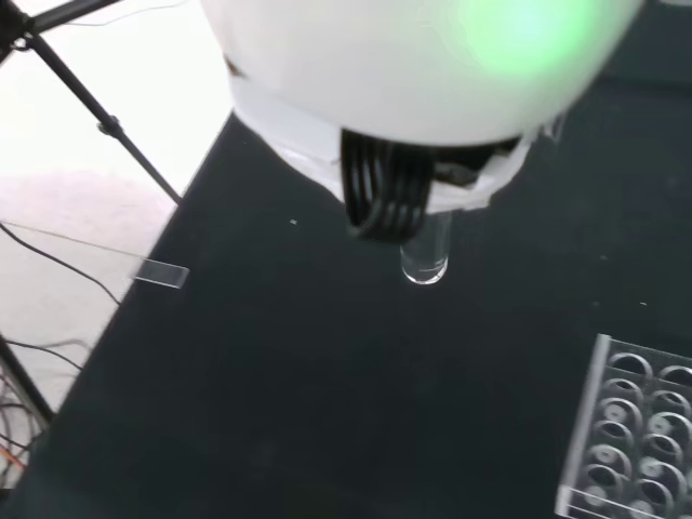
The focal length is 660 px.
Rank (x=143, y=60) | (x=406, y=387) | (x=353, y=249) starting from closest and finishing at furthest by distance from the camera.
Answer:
(x=406, y=387), (x=353, y=249), (x=143, y=60)

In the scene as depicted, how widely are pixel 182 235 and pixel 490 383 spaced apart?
26.4 cm

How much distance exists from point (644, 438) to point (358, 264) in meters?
0.21

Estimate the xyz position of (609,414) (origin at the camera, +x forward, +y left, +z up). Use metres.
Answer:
(0.387, -0.151, -0.090)

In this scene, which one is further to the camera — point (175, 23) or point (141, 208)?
point (175, 23)

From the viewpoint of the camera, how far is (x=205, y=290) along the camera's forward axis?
0.49m

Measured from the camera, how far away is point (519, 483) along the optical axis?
38.0 centimetres

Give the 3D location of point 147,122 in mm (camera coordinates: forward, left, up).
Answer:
(1716, 520, 357)

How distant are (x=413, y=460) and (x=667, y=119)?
307mm

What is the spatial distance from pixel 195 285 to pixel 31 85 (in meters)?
1.71

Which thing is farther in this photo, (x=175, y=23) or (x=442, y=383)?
(x=175, y=23)

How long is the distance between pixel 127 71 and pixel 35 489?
1.60 meters

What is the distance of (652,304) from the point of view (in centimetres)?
41.8

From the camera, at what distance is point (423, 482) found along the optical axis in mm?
391

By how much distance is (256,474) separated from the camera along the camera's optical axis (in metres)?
0.41

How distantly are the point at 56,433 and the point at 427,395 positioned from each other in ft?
0.84

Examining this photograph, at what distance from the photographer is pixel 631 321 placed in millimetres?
415

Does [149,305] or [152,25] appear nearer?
[149,305]

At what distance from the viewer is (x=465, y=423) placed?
40.4 cm

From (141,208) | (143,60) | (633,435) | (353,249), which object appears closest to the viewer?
(633,435)

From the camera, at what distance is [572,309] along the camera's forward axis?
42.7 centimetres

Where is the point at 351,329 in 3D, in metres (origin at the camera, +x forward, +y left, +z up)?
(0.451, -0.002, -0.047)

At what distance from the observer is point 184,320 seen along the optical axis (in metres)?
0.48
